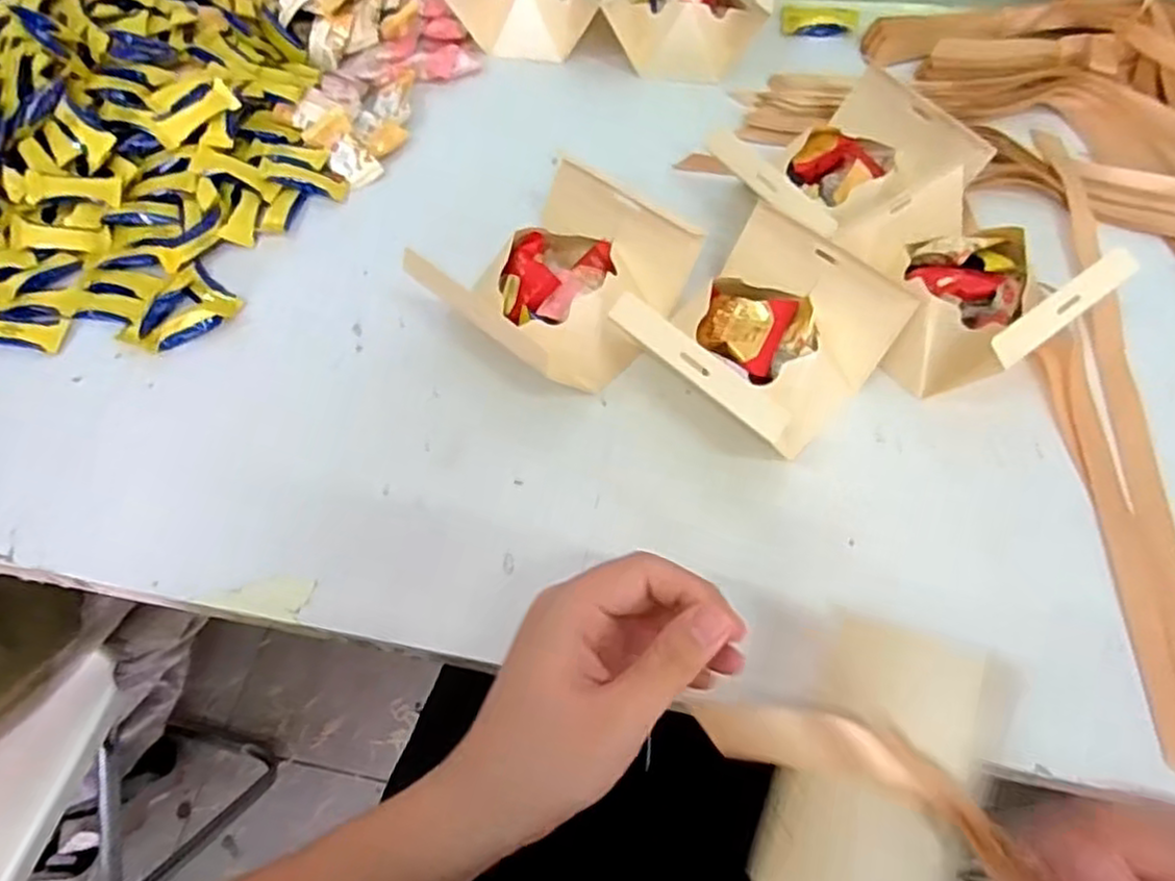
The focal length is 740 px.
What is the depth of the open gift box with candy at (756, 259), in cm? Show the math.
Edge pixels: (624, 294), (811, 441)
Actual size ~ 15.3 cm
Apparent size = sqrt((811 - 624)**2 + (441 - 294)**2) = 238 px
Distance = focal length * actual size / apparent size = 740 * 15.3 / 238 = 47.6 cm
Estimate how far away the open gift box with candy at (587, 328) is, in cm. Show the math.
Edge pixels: (406, 249), (601, 391)
Actual size ~ 16.4 cm
Apparent size = sqrt((601 - 406)**2 + (391 - 249)**2) = 241 px
Distance = focal length * actual size / apparent size = 740 * 16.4 / 241 = 50.4 cm
